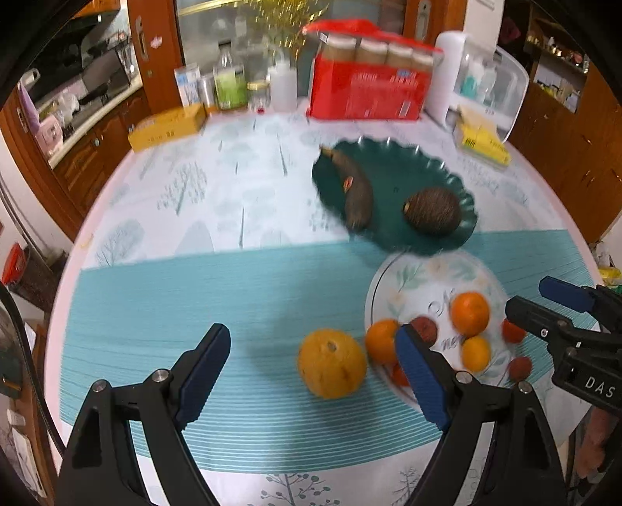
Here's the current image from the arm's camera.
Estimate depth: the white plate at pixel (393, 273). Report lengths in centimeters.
25.0 centimetres
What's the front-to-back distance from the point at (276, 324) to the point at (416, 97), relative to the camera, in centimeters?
19.5 centimetres
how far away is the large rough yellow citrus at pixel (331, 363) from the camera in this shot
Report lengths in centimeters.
15.2 centimetres
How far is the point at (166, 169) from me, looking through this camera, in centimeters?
35.9 centimetres
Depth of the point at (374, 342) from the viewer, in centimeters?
18.2 centimetres
